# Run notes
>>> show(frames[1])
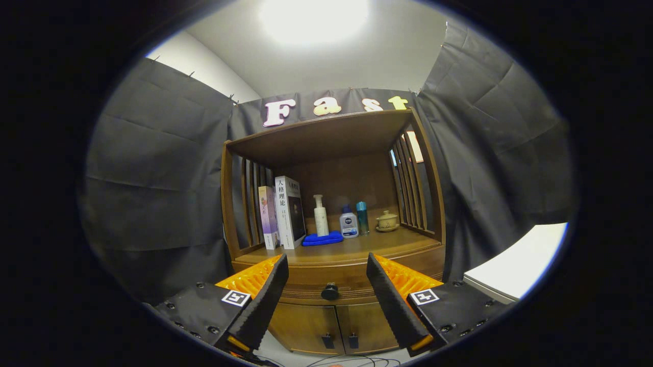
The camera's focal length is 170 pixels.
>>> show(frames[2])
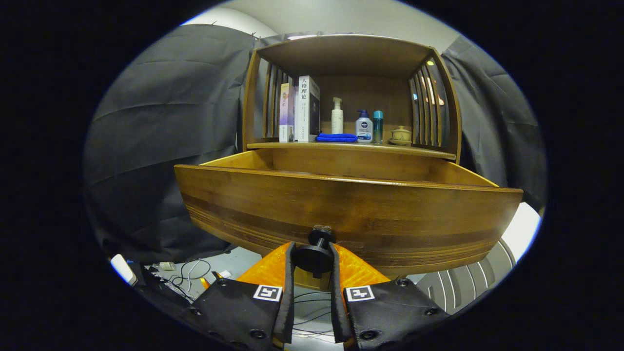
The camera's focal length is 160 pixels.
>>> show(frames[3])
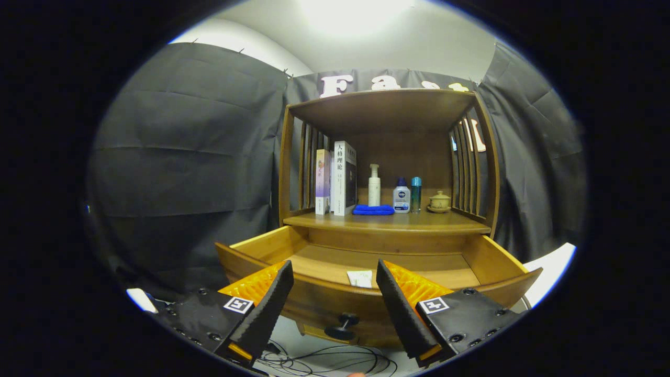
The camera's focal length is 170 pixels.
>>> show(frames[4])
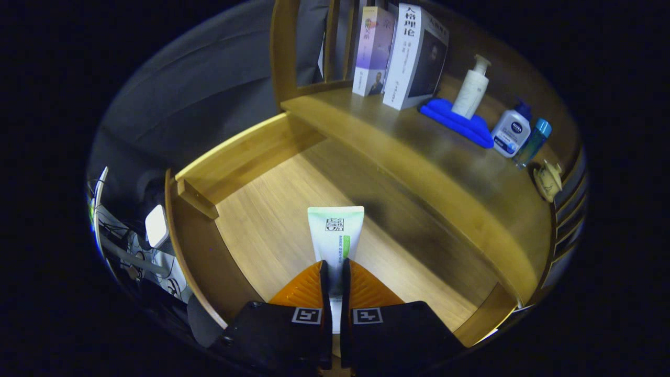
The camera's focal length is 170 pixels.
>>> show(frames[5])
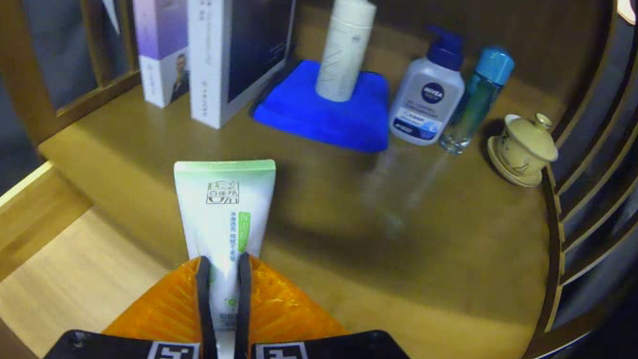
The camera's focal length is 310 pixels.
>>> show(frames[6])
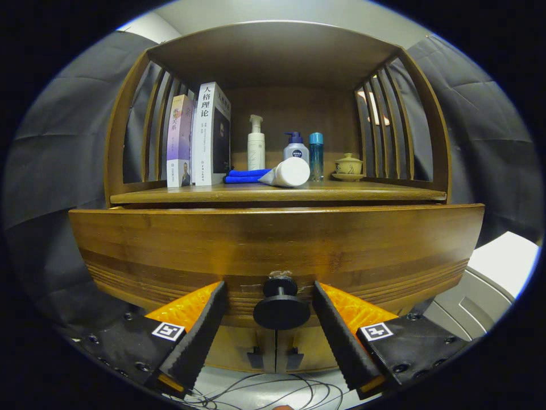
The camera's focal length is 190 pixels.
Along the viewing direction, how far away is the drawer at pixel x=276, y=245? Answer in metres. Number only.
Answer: 0.138
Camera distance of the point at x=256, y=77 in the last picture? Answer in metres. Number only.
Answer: 0.422
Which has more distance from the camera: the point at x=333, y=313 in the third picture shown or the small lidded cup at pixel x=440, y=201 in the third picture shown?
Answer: small lidded cup at pixel x=440, y=201 in the third picture shown
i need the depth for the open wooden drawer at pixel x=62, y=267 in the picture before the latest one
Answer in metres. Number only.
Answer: 0.233
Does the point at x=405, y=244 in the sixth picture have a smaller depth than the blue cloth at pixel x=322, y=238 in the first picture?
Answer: Yes.
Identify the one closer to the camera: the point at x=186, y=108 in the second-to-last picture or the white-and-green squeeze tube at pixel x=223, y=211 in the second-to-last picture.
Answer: white-and-green squeeze tube at pixel x=223, y=211 in the second-to-last picture
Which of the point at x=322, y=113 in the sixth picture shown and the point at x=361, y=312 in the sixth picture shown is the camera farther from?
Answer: point at x=322, y=113 in the sixth picture shown
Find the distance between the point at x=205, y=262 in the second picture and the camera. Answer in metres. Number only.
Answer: 0.523
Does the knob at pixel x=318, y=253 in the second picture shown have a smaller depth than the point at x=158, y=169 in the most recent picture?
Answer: Yes.
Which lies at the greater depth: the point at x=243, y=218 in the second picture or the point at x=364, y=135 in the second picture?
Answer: point at x=364, y=135 in the second picture
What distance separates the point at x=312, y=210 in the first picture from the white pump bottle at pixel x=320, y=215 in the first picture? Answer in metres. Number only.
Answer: 0.105
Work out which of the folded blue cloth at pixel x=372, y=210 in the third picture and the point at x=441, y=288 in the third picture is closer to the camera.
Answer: point at x=441, y=288 in the third picture
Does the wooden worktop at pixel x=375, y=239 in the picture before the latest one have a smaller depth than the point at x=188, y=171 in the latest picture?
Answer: Yes.
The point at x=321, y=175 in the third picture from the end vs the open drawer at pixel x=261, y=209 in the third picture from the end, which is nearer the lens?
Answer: open drawer at pixel x=261, y=209 in the third picture from the end
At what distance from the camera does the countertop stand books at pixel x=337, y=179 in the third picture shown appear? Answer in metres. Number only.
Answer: 0.520
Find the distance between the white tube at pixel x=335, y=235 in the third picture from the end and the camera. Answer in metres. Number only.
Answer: 0.142
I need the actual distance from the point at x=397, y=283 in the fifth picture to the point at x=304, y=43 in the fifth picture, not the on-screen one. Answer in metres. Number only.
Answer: 0.340
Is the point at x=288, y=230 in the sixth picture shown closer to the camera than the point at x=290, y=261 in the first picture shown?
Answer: Yes.
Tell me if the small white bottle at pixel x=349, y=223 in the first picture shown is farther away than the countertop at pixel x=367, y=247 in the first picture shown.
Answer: Yes.
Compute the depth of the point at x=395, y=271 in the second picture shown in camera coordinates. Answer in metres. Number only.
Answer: 0.141
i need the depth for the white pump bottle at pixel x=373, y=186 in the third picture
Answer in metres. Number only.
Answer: 0.580
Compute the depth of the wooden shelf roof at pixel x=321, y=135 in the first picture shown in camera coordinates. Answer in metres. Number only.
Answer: 0.472
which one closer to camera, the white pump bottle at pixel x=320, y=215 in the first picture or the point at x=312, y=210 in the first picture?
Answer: white pump bottle at pixel x=320, y=215 in the first picture
